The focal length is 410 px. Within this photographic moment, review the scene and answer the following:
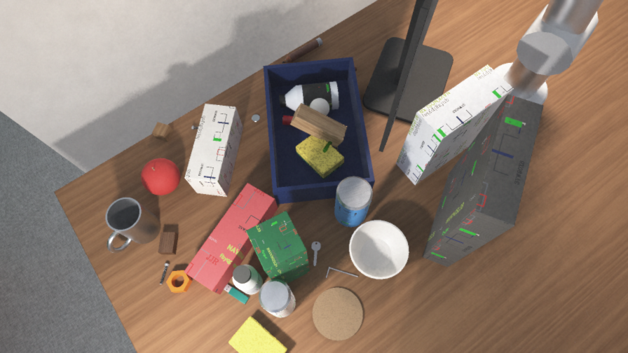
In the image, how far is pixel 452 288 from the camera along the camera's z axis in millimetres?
792

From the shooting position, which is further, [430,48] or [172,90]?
[172,90]

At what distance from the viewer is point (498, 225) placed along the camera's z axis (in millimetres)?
544

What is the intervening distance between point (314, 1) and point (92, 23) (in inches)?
26.20

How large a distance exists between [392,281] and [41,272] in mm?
1646

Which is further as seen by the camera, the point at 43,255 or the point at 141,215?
the point at 43,255

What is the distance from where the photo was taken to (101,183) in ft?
2.914

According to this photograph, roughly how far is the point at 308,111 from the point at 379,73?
0.810ft

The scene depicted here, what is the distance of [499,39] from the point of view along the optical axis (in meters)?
1.017

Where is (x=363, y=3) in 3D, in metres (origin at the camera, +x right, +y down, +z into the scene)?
(0.177, -0.620, 1.465)

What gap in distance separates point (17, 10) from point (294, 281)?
0.745 meters

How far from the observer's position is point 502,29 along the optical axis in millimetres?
1030

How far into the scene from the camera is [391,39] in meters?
1.010

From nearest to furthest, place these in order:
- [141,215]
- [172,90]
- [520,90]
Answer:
1. [141,215]
2. [520,90]
3. [172,90]

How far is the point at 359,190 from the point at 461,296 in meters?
0.291

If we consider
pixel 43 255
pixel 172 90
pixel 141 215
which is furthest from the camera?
pixel 43 255

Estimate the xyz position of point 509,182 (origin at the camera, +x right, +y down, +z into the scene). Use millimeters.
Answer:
(263, 8, 549)

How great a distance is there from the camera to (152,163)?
2.717 ft

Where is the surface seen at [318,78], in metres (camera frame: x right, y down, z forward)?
(0.011, -0.229, 0.960)

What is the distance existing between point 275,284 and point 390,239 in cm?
26.6

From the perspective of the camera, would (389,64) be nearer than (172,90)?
Yes

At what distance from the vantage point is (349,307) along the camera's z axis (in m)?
0.778

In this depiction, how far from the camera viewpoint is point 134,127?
1.236 meters
